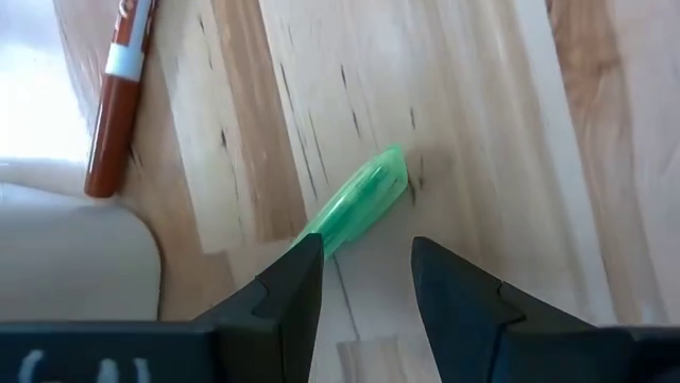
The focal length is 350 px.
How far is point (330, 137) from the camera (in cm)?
11.2
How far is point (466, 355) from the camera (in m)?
0.072
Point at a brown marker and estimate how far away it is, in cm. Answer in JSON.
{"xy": [121, 76], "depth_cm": 12.3}
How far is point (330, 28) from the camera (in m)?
0.110
